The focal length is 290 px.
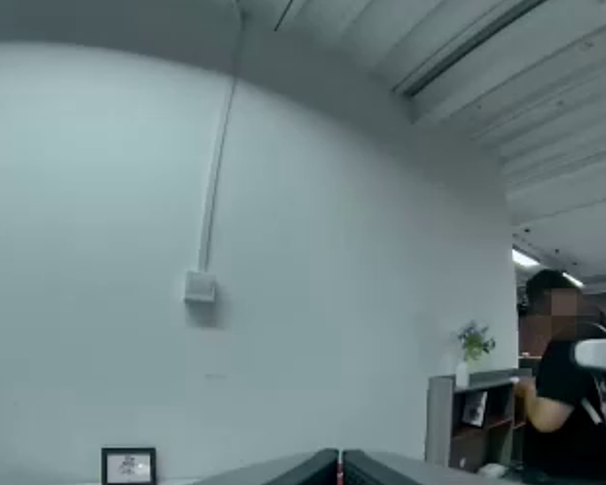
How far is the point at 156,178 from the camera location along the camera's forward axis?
92.9 centimetres

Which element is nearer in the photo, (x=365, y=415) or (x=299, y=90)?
(x=365, y=415)

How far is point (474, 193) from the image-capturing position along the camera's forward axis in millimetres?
1749

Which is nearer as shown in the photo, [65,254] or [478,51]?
[65,254]

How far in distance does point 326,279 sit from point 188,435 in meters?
0.706

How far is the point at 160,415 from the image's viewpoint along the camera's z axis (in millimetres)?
714

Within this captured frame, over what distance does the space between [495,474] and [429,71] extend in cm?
222.6

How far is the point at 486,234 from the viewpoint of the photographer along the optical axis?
66.72 inches

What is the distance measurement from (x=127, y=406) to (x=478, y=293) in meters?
1.727

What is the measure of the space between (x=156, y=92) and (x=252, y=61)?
446 mm

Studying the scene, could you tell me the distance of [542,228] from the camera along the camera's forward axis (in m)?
2.949

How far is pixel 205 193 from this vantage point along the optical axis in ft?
3.227

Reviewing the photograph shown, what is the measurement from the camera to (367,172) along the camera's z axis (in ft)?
4.391

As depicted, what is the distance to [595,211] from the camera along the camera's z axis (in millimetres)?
2375

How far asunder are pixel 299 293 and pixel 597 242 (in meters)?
4.386

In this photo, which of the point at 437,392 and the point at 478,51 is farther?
the point at 478,51

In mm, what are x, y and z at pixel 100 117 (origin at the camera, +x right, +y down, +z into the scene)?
(-677, -445, 902)

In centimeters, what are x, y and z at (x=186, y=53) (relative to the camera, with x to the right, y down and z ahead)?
(-47.2, -77.9, 111.6)

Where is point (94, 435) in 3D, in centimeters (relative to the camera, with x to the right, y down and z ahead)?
(-60.1, 50.0, 61.9)

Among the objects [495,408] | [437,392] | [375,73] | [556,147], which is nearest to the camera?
[437,392]

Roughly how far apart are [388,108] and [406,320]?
1143mm

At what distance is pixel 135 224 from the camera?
2.817ft

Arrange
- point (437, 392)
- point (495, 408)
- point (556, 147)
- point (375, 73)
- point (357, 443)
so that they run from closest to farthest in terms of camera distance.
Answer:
point (357, 443) < point (437, 392) < point (495, 408) < point (375, 73) < point (556, 147)
